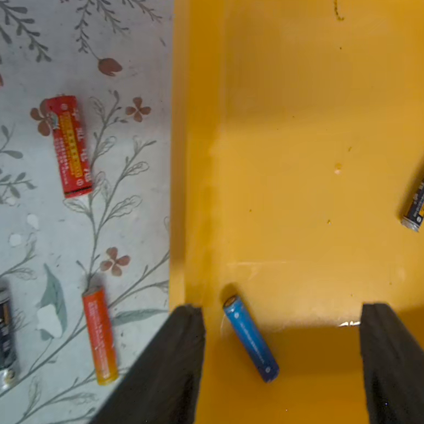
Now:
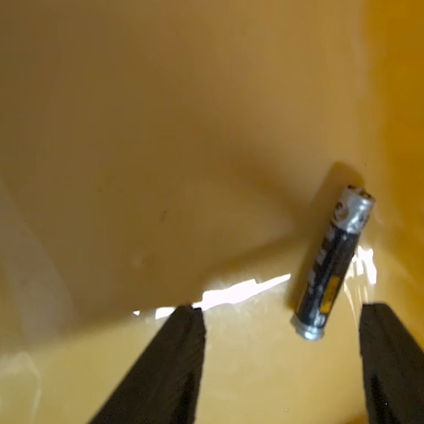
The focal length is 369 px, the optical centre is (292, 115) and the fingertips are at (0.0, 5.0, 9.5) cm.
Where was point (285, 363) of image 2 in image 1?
[396, 241]
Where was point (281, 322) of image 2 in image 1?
[398, 213]
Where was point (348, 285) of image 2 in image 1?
out of view
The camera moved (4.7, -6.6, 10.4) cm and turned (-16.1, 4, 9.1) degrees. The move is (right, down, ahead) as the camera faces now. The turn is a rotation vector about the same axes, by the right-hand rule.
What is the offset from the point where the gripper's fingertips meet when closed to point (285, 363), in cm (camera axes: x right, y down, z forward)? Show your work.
Same point in image 1: (396, 241)
Lens distortion: small
With the camera's turn undone = (396, 241) rotated by (16.1, -4, -9.1) degrees = (374, 117)
Disparity in y = 117 - 363 = -246 px
Pixels from centre = 117 - 115 = 2 px
Depth = (focal length * move down - pixels from centre * move ahead) / disparity = (369 * (-6.6) - 2 * 10.4) / (-246) = (-2435.4 - 20.8) / (-246) = -2456.2 / (-246) = 10.0 cm
Right of the camera ≈ -0.2 cm
Down from the camera ≈ 6.3 cm
Offset = (right, down, depth) - fingertips = (-0.2, 6.3, 10.0) - (0.0, 5.0, 9.5) = (-0.2, 1.3, 0.5) cm
Would closing now pinch that exact spot? maybe
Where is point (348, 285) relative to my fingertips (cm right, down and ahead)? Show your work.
Same point in image 1: out of view, so can't triangulate
Estimated depth ≈ 10.9 cm
Right of the camera ≈ 1.7 cm
Down from the camera ≈ 4.7 cm
Offset = (right, down, depth) - fingertips = (1.7, 4.7, 10.9) - (0.0, 5.0, 9.5) = (1.7, -0.3, 1.4) cm
Would closing now pinch that exact spot? maybe
